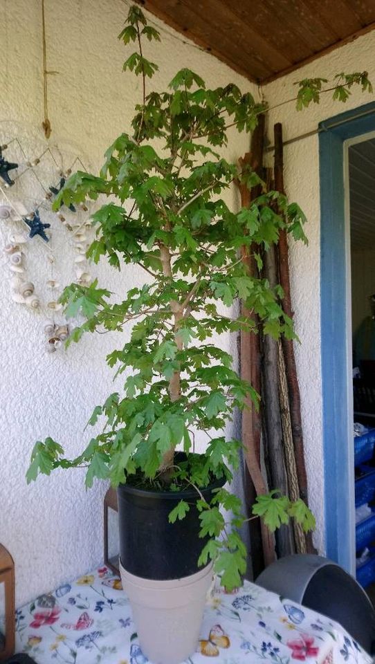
The width across the green maple leaf near <272, 510> works out to 0.08 m.
The segment joining the green maple leaf near <272, 510> and the black plastic pot near <158, 534> has a length of 0.26 m.
